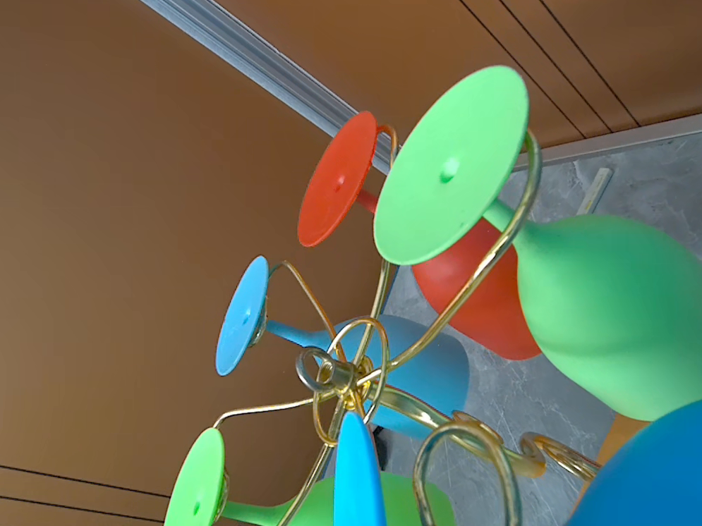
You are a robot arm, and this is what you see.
Prompt: Between the point at <610, 4> and the point at <413, 70>, how far is it, in cm? Tell me briefly.
Response: About 26.6 cm.

Prompt: Report the depth value at the point at <3, 418>. (Unit: cm) Tell me briefly.
Response: Its depth is about 63.1 cm.

Prompt: In terms of distance from the camera, does the point at <355, 187> exceed the point at <132, 417>? Answer yes or no.
Response: no

